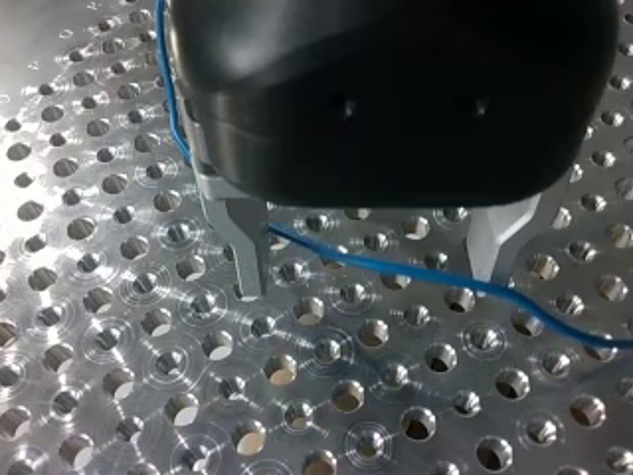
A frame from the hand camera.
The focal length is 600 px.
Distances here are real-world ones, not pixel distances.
The straight-line distance between the spot at (24,145) and the spot at (2,198) is 1 in.
The straight-line distance between the spot at (459,297) and the spot at (169,86) is 5 in.
The straight-line distance between the spot at (22,200) and the spot at (531,412) is 7 in.
The spot at (459,297) and the spot at (24,145) differ in depth, and the closer of them is the spot at (459,297).
The distance from the camera to the spot at (531,412) comes out to 6 in.
The spot at (169,86) sits 9 in from the camera.
The z-distance from the camera to the spot at (311,224) is 8 in.
